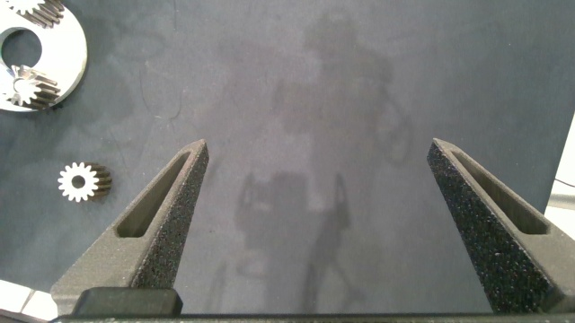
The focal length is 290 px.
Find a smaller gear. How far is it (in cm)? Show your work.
Pixel: (84, 179)
Opposite edges: (84, 162), (84, 200)
Size in pixels = 200 - 162 = 38 px
Real size ≈ 4.0 cm
Depth = focal length · real size / size in pixels = 290 · 4.0 / 38 = 30.5 cm
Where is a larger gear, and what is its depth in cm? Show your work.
Pixel: (32, 91)
Opposite edges: (24, 106), (39, 72)
Size in pixels = √((39 - 24)² + (106 - 72)²) = 37 px
Real size ≈ 3.9 cm
Depth = focal length · real size / size in pixels = 290 · 3.9 / 37 = 30.6 cm
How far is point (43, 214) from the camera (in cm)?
32.9
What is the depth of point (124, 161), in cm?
33.3
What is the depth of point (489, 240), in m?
0.087
